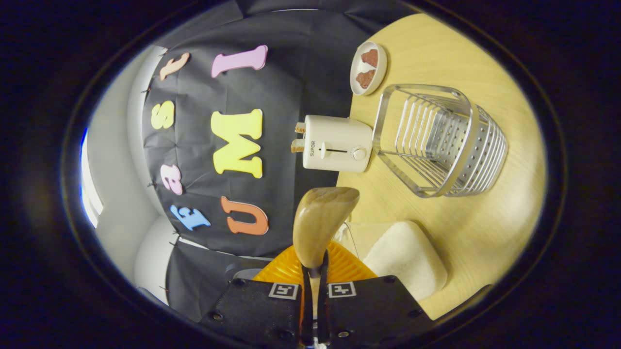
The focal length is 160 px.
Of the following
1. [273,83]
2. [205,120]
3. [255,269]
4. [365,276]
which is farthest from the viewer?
[205,120]

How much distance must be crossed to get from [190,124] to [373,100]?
2.839 ft

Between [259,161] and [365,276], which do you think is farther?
[259,161]

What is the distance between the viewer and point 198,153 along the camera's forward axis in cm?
68.5

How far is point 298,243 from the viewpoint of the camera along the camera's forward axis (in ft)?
0.269

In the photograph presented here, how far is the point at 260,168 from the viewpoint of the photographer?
718 mm

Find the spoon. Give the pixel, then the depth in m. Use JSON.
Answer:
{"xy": [322, 222], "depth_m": 0.079}

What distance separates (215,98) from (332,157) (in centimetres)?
67.5

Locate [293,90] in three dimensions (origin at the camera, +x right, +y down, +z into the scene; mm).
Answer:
(-73, -412, 556)

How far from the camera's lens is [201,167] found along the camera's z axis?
720mm

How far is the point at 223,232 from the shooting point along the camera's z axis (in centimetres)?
89.1

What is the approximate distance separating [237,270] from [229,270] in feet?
0.103

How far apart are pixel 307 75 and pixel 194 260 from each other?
1.552 metres

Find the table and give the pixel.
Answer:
[485, 218]

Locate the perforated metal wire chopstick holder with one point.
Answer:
(441,141)

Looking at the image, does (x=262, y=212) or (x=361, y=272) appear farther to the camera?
(x=262, y=212)

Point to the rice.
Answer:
(405, 256)

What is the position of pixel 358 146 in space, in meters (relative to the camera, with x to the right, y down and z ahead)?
(0.101, -0.076, 0.316)

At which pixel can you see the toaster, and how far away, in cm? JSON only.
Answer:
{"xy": [337, 144], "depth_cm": 31.7}

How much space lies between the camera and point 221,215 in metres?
0.839

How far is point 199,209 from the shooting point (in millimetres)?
825

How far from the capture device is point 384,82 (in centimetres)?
29.0
